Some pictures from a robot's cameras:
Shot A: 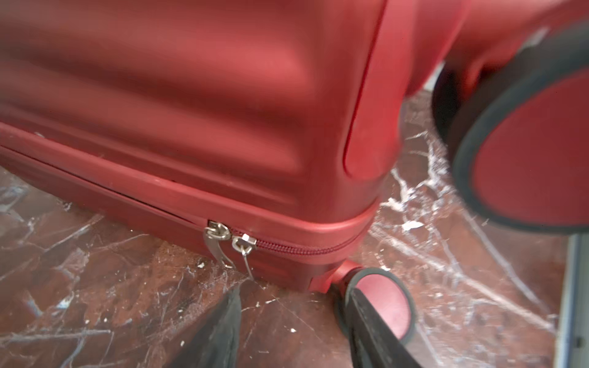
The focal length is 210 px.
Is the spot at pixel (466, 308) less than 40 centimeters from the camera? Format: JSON {"answer": true}
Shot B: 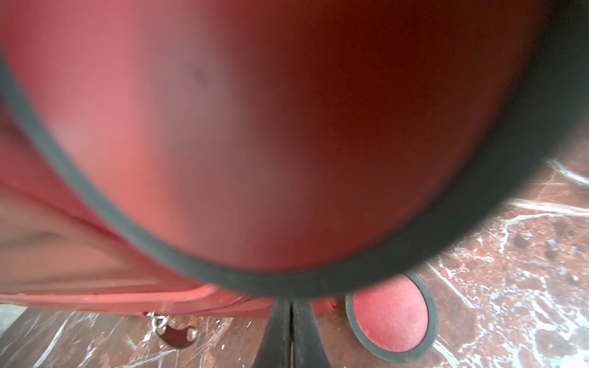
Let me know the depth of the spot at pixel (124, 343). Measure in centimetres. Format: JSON {"answer_cm": 27.0}
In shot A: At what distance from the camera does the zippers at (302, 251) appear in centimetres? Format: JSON {"answer_cm": 11.1}
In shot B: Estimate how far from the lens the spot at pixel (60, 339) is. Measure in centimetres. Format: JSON {"answer_cm": 32.6}
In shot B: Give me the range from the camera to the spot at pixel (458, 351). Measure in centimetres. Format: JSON {"answer_cm": 14.4}
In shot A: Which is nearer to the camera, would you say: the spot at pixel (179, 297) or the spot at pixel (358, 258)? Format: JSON {"answer": "spot at pixel (179, 297)"}
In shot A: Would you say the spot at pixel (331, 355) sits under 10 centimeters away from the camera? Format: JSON {"answer": false}
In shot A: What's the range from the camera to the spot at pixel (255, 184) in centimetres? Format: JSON {"answer_cm": 9.4}
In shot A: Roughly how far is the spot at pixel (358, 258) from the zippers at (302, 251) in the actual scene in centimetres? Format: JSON {"answer_cm": 15.3}
